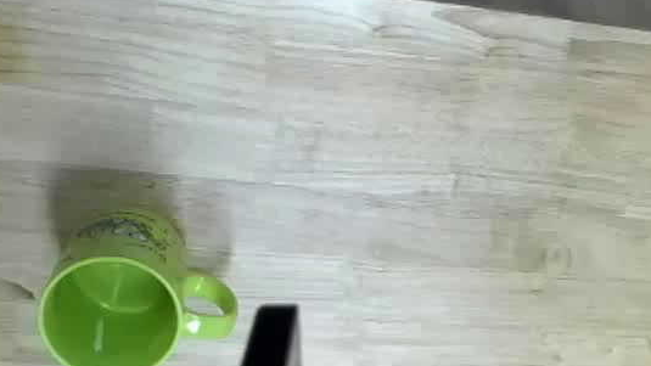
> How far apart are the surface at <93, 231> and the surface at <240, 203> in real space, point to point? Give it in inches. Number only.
4.1
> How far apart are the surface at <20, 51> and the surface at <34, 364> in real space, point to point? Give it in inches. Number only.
9.0
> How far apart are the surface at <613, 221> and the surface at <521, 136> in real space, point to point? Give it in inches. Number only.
4.1
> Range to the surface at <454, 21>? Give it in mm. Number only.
610
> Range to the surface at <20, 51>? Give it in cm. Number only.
58.9
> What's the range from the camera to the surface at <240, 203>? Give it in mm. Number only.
635
